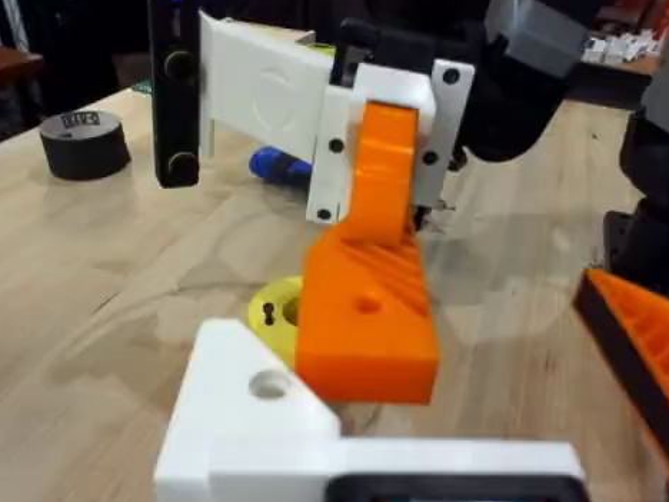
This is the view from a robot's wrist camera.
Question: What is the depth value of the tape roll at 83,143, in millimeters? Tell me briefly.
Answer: Along the camera's viewing axis, the tape roll at 83,143 is 559 millimeters out.

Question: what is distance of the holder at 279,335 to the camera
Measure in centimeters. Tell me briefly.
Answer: The distance from the camera to the holder at 279,335 is 37.6 centimeters.

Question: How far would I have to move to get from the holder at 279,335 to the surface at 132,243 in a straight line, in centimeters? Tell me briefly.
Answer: Measured in 3D, the distance from the holder at 279,335 to the surface at 132,243 is 19.7 centimeters.

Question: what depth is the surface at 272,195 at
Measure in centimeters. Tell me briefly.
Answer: The surface at 272,195 appears at a camera distance of 57.4 centimeters.

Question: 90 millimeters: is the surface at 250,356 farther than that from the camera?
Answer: yes

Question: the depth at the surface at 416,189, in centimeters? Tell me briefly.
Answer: The surface at 416,189 lies at roughly 26.5 centimeters from the camera.

